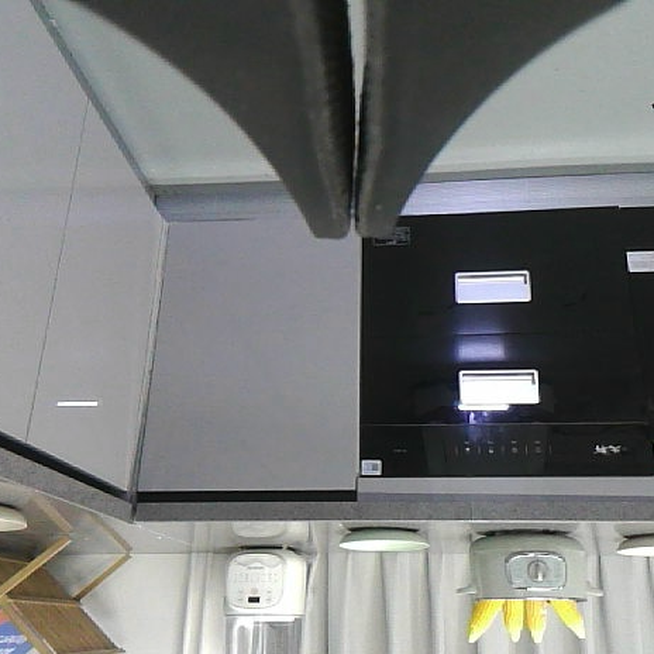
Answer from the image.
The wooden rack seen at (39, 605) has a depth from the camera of 1.7 m.
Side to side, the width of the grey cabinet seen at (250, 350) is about 0.5 m.
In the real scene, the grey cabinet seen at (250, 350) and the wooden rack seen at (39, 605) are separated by 0.8 m, point to point.
